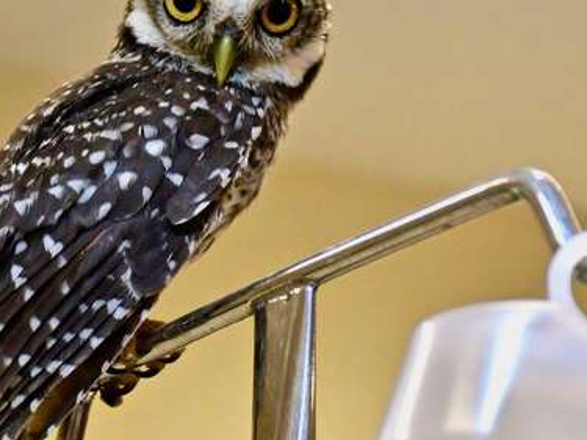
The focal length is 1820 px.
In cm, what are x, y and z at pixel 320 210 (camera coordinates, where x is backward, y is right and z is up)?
(-287, 4, 1)

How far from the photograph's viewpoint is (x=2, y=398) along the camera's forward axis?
3.54 ft

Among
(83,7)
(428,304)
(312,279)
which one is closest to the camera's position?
(312,279)

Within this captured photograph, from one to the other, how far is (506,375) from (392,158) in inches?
94.8

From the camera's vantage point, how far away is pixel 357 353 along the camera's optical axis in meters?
2.81

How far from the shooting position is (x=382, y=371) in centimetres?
282

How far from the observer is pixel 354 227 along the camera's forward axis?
2.88 m

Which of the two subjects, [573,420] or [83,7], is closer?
[573,420]

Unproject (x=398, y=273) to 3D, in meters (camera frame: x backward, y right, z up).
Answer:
(-2.92, 0.17, -0.09)

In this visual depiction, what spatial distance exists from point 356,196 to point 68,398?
5.91 feet

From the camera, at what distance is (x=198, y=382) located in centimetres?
266

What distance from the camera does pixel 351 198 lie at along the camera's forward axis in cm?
292

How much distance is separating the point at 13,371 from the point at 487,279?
1.94 metres

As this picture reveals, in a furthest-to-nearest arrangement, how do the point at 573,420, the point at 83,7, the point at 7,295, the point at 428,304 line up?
1. the point at 428,304
2. the point at 83,7
3. the point at 7,295
4. the point at 573,420

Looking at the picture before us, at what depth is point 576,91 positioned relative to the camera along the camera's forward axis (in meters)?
2.69

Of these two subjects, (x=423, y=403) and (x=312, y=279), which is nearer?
(x=423, y=403)

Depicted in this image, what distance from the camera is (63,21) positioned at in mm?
2509

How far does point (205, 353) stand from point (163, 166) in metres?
1.30

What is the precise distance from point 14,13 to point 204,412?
2.07 feet

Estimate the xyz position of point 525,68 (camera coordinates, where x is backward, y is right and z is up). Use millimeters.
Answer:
(-2619, 333, 218)

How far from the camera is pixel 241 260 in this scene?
276 cm

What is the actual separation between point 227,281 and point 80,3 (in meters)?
0.50

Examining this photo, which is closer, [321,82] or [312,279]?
[312,279]
